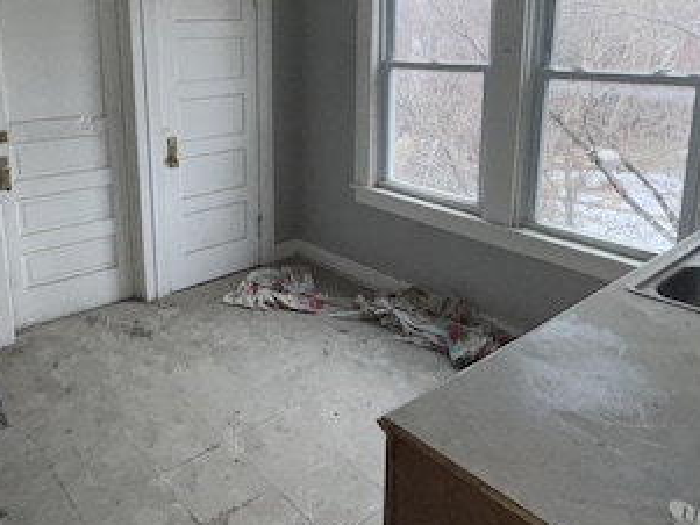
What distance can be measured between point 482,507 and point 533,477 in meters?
0.10

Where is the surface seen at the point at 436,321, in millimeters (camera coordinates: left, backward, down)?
(-376, -3152, 252)

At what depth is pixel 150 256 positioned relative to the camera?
10.6 ft

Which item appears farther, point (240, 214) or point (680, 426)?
point (240, 214)

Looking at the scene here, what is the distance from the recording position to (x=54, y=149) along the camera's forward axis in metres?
2.74

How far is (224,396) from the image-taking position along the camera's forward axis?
2596mm

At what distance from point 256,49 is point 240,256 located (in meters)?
1.31

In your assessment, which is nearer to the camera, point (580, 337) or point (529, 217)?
point (580, 337)

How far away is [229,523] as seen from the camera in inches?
79.6

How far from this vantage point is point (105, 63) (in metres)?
2.78

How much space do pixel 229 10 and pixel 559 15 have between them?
5.61ft

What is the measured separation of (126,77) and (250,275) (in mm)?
1420

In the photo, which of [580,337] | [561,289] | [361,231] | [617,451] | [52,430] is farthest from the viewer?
[361,231]

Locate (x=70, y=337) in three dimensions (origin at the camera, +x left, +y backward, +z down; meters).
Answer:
(1.44, -2.91, 0.37)

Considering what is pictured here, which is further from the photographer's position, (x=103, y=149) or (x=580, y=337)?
(x=103, y=149)

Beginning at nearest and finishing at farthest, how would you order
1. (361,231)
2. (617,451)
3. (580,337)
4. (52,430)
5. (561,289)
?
(617,451) < (580,337) < (52,430) < (561,289) < (361,231)

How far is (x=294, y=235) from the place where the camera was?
4053mm

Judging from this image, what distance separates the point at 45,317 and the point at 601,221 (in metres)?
2.72

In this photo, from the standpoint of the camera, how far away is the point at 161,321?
3.14 m

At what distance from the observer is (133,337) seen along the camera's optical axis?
297 centimetres

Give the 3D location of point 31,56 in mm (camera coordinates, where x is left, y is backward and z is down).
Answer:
(1553, -2495, -988)

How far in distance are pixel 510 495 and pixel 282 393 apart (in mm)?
1658

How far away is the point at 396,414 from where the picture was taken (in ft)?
4.08
